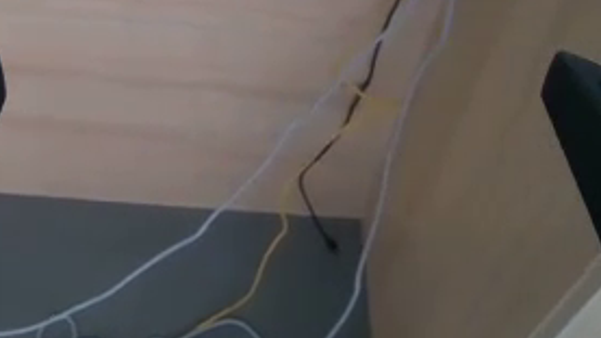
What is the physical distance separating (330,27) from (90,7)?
1.093 feet

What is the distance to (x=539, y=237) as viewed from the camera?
2.267 feet

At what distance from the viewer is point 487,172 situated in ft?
2.644

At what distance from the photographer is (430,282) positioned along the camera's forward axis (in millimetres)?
962

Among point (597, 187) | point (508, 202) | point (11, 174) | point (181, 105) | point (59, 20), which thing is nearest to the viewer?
point (597, 187)

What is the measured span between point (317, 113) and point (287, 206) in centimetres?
24.0

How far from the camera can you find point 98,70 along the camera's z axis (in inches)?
41.29

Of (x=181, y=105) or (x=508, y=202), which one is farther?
(x=181, y=105)

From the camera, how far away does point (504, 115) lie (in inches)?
30.49

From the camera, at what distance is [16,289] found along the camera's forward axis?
1177 millimetres

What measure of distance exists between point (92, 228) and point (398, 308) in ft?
1.763

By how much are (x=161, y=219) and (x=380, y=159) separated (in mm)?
399

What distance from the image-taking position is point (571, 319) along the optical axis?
62.9cm

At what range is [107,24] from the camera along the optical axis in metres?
0.982

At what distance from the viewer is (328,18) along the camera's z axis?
989mm

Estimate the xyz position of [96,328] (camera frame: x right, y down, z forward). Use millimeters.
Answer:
(-327, 254, 1158)

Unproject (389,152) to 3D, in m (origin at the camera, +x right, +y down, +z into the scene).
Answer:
(0.137, -0.027, 1.176)

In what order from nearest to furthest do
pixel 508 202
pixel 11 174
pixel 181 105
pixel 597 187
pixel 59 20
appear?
pixel 597 187, pixel 508 202, pixel 59 20, pixel 181 105, pixel 11 174

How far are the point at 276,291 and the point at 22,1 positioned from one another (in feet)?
2.038

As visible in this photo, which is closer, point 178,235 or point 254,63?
point 254,63

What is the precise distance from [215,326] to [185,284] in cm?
8.7

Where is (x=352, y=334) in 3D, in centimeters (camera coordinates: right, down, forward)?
(7.9, 26.6, 121.7)

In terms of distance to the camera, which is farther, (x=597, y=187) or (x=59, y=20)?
(x=59, y=20)
